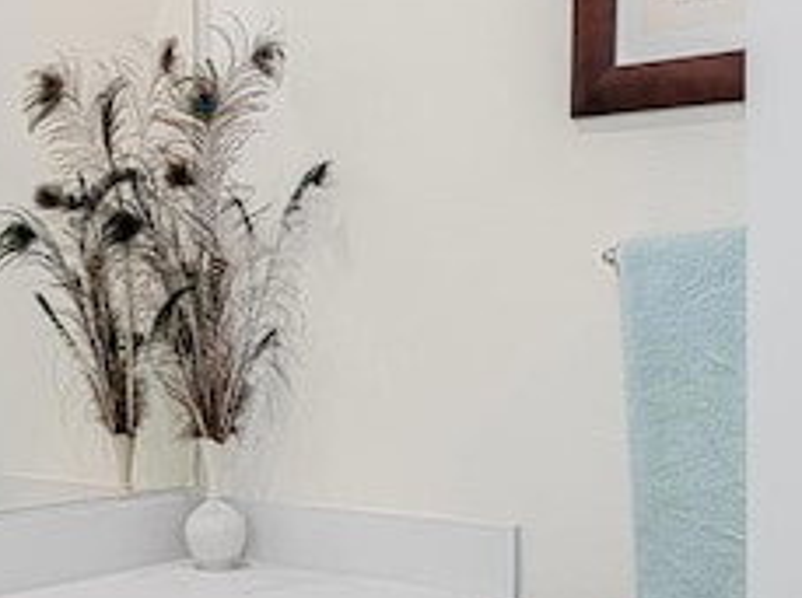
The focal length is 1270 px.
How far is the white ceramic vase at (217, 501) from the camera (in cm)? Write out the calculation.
Opposite edges: (217, 442), (216, 571)
Physical size ≈ 19.4 cm
Size in the image = √((217 - 216)² + (571 - 442)²) = 129 px
Distance from the camera = focal length × physical size / size in the image = 1270 × 19.4 / 129 = 191.0 cm
